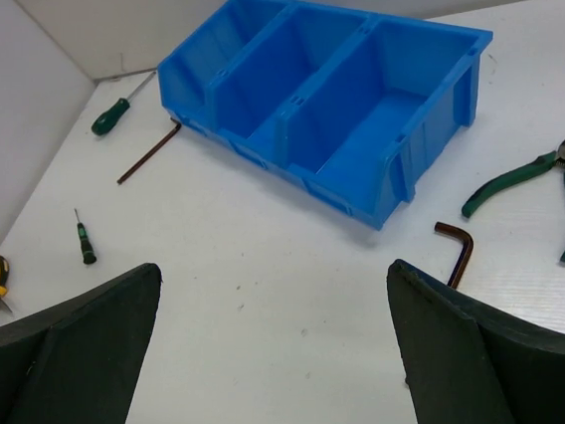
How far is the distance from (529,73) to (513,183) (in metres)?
0.186

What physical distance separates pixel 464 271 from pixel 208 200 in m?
0.367

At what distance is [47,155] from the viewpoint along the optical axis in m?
0.839

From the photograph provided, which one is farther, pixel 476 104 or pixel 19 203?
pixel 19 203

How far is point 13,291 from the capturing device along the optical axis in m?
0.645

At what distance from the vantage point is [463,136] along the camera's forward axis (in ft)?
1.645

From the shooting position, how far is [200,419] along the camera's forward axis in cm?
42.3

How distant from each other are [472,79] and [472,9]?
0.872ft

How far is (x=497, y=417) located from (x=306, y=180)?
1.383 feet

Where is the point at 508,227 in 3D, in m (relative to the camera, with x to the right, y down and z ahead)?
(0.244, 0.017, 0.419)

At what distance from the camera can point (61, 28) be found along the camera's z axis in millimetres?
834

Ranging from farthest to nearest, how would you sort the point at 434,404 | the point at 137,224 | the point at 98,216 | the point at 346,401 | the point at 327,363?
the point at 98,216
the point at 137,224
the point at 327,363
the point at 346,401
the point at 434,404

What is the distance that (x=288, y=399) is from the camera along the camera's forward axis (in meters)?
0.402

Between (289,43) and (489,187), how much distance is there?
0.369 metres

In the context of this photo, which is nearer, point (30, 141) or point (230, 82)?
point (230, 82)

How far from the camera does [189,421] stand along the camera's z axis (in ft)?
1.396

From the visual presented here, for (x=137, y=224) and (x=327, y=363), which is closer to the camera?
(x=327, y=363)

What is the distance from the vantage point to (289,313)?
0.454 meters

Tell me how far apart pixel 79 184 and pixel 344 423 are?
2.081 feet

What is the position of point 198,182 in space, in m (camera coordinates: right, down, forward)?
(-0.134, -0.047, 0.631)

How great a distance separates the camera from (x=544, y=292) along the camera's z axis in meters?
0.372

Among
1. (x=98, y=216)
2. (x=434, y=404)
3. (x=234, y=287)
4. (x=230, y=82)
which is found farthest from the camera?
(x=98, y=216)

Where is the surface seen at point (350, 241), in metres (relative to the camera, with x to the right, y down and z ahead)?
(0.083, 0.036, 0.477)
